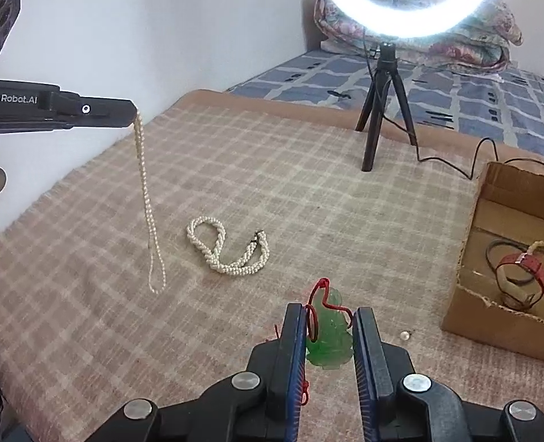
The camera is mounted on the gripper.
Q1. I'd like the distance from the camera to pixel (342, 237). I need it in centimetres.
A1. around 41.4 centimetres

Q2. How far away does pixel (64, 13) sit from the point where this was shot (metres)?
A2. around 0.462 metres

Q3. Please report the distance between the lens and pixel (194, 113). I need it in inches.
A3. around 29.4 inches

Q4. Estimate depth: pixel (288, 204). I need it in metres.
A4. around 0.472 metres

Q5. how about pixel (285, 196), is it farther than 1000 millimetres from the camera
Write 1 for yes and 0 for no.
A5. 0

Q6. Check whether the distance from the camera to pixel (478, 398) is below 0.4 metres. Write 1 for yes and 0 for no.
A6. 1

